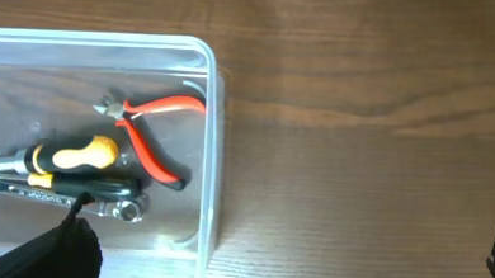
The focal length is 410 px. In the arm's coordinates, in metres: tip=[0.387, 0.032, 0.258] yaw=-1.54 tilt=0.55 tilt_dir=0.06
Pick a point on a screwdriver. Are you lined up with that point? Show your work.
Screwdriver: at (83, 154)
Going straight down, the gripper lands at: (299, 178)
Error right in the picture ≈ -0.179 m
Error up in the picture ≈ 0.020 m
Picture right, in the arm's axes = (cos(yaw), sin(yaw)) = (cos(-1.54), sin(-1.54)) = (0.031, -1.000)
Picture up, in the arm's axes = (-sin(yaw), cos(yaw)) = (1.000, 0.031)
Move = error right × picture right + error up × picture up = -0.179 × (0.031, -1.000) + 0.020 × (1.000, 0.031) = (0.014, 0.180) m
Target = tip + move = (0.387, 0.032) + (0.014, 0.180) = (0.401, 0.212) m
Length of the move = √(0.014² + 0.180²) = 0.181 m
Lined up (within 0.02 m)? 0.181 ≥ 0.02, so no
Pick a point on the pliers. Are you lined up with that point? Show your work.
Pliers: at (119, 109)
Going straight down, the gripper lands at: (299, 178)
Error right in the picture ≈ -0.160 m
Error up in the picture ≈ 0.059 m
Picture right, in the arm's axes = (cos(yaw), sin(yaw)) = (cos(-1.54), sin(-1.54)) = (0.031, -1.000)
Picture up, in the arm's axes = (-sin(yaw), cos(yaw)) = (1.000, 0.031)
Move = error right × picture right + error up × picture up = -0.160 × (0.031, -1.000) + 0.059 × (1.000, 0.031) = (0.054, 0.162) m
Target = tip + move = (0.387, 0.032) + (0.054, 0.162) = (0.441, 0.194) m
Length of the move = √(0.054² + 0.162²) = 0.171 m
Lined up (within 0.02 m)? 0.171 ≥ 0.02, so no
